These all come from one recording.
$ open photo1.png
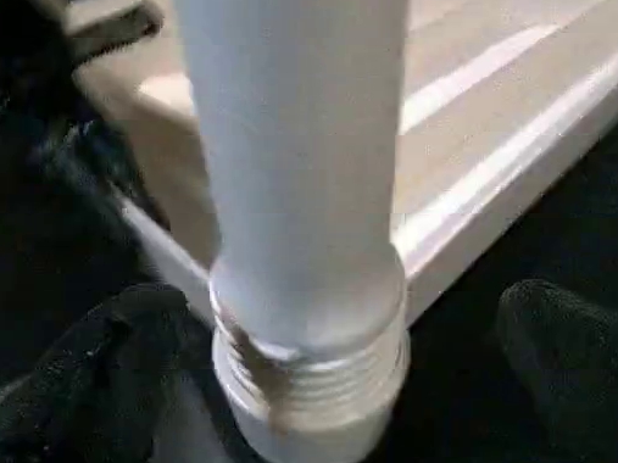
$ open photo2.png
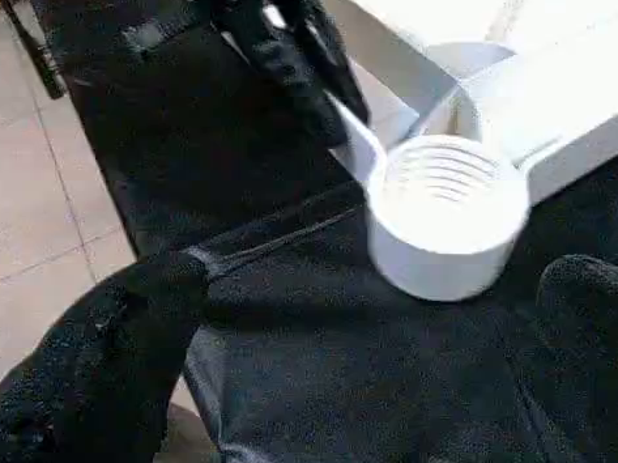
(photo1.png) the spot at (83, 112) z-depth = 20 cm
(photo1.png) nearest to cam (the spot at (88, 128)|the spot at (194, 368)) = the spot at (194, 368)
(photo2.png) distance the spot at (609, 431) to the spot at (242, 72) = 27 cm
